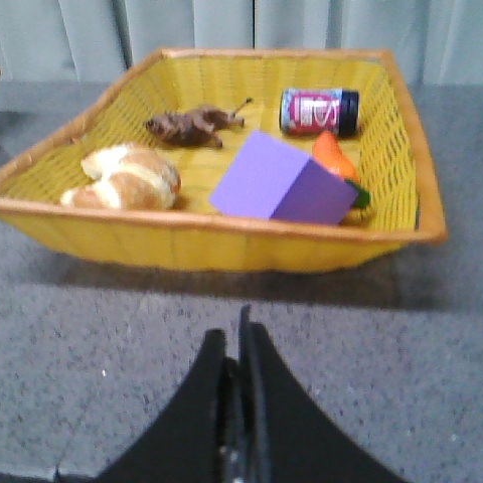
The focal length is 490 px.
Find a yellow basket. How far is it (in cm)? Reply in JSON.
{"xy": [188, 236], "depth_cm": 29.5}
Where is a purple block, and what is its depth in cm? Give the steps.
Location: (274, 180)
Edges: (229, 166), (342, 218)
Size in the image = sqrt((342 - 229)^2 + (218 - 166)^2) = 124 px
Physical size ≈ 8.2 cm
Distance = focal length * physical size / size in the image = 490 * 8.2 / 124 = 32.4 cm
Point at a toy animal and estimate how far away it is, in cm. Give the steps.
Location: (191, 128)
Edges: (198, 108), (204, 145)
Size in the image = sqrt((204 - 198)^2 + (145 - 108)^2) = 37 px
Physical size ≈ 3.9 cm
Distance = focal length * physical size / size in the image = 490 * 3.9 / 37 = 51.6 cm
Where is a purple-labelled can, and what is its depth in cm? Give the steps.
Location: (309, 111)
Edges: (280, 110), (358, 113)
Size in the image = sqrt((358 - 280)^2 + (113 - 110)^2) = 78 px
Physical size ≈ 7.8 cm
Distance = focal length * physical size / size in the image = 490 * 7.8 / 78 = 49.0 cm
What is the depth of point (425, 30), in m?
0.676
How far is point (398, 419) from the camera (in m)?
0.245
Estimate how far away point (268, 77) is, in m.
0.596
